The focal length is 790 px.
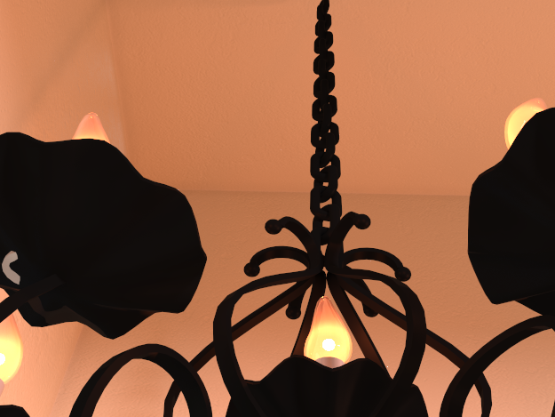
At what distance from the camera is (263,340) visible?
46.8 inches

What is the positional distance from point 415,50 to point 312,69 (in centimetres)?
18

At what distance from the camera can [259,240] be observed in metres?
1.40

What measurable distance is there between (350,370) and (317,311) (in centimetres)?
12

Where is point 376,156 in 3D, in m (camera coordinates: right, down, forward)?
(0.19, -0.10, 1.48)

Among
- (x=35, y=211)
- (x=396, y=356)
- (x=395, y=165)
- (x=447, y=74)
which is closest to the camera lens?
(x=35, y=211)

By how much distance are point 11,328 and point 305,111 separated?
892 millimetres

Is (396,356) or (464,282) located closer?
(396,356)

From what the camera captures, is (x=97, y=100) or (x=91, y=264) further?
(x=97, y=100)

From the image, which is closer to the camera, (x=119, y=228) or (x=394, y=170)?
(x=119, y=228)

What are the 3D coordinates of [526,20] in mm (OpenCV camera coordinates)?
(415, -313, 1298)

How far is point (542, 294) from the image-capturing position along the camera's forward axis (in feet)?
1.31

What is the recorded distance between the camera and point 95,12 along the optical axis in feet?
4.12

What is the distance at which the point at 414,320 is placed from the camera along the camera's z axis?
476mm

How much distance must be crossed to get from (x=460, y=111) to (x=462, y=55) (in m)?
0.11

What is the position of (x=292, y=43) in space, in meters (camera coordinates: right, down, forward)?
(0.03, -0.28, 1.34)

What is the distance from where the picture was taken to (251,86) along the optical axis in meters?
1.40

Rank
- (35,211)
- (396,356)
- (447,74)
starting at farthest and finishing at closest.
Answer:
(447,74) > (396,356) > (35,211)

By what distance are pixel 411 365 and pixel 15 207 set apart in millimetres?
238

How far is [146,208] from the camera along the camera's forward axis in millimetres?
385

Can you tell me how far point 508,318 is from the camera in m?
1.22

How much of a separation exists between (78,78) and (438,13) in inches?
23.1

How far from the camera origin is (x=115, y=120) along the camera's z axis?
140 centimetres
